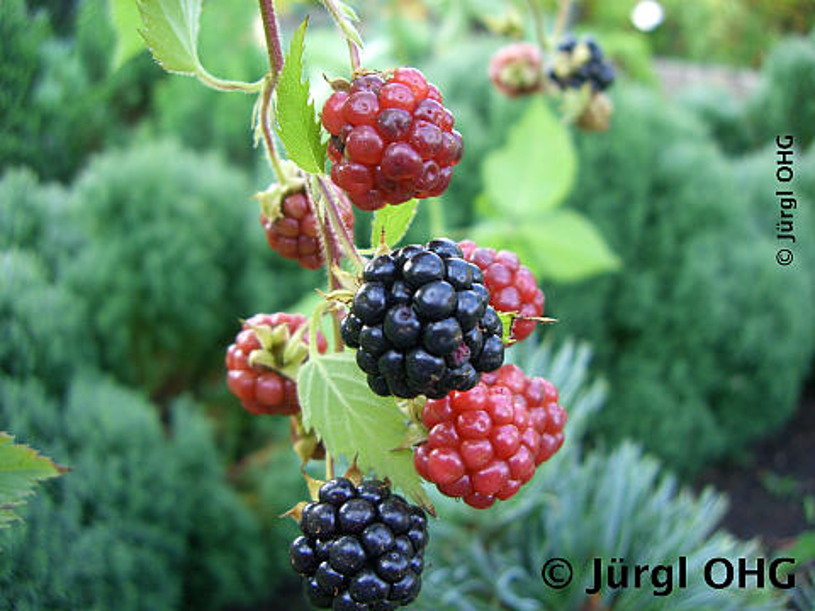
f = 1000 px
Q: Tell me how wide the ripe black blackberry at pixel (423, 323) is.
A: 0.8 inches.
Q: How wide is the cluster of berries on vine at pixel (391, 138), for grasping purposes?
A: 0.8 inches.
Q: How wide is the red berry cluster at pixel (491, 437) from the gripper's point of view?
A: 0.7 inches.
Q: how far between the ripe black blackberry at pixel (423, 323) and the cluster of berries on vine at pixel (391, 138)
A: 1.0 inches.
